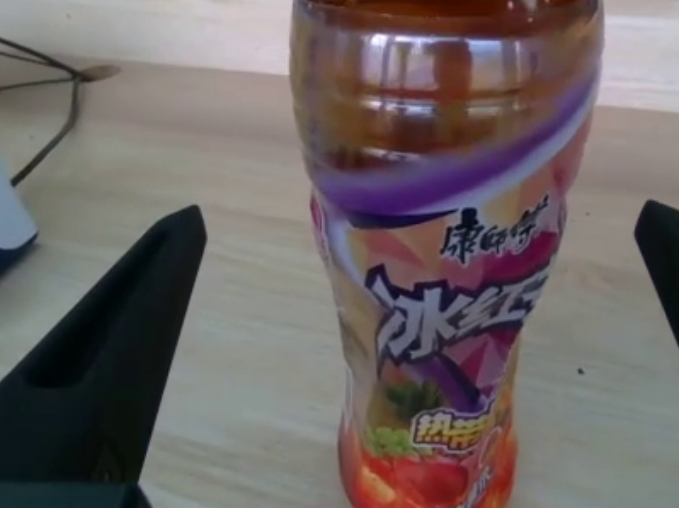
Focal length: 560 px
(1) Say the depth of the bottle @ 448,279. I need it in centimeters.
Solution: 10.8 centimeters, roughly.
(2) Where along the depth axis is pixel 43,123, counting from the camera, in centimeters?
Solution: It's 49.7 centimeters away.
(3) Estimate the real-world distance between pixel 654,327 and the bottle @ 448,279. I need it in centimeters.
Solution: 18.9 centimeters
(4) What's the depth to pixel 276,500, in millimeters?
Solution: Pixel 276,500 sits about 209 millimeters away.
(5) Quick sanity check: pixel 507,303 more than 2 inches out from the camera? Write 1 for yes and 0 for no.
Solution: 1
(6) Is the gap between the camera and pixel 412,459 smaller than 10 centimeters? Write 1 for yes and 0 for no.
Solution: 0
